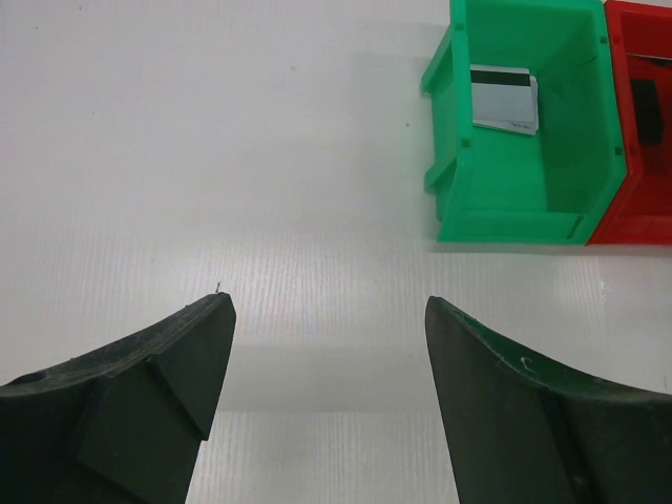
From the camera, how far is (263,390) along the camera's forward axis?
30.5 cm

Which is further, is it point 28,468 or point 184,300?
point 184,300

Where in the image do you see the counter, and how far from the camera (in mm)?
(210, 158), 332 mm

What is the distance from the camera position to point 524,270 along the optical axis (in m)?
0.34

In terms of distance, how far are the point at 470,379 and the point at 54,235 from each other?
336 millimetres

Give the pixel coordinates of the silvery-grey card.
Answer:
(504, 98)

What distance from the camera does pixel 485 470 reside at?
0.08 metres

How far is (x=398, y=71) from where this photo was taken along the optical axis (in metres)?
0.36

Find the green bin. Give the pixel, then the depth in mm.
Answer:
(515, 226), 301 mm

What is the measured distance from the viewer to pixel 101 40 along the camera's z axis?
34.5 centimetres

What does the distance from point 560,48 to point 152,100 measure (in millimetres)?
343

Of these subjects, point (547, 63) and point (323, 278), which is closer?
point (323, 278)

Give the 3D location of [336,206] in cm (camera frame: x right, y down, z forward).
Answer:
(-0.3, -3.9, 33.3)

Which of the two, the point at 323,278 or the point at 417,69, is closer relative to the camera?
the point at 323,278

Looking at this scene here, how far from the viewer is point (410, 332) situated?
0.32 m

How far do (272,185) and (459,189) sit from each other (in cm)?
14.7

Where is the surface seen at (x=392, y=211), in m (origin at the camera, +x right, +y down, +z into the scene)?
(0.043, -0.035, 0.336)

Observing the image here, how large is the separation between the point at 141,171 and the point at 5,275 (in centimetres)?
12.7

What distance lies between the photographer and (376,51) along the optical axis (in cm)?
36.5

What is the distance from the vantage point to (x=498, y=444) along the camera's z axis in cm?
7.7
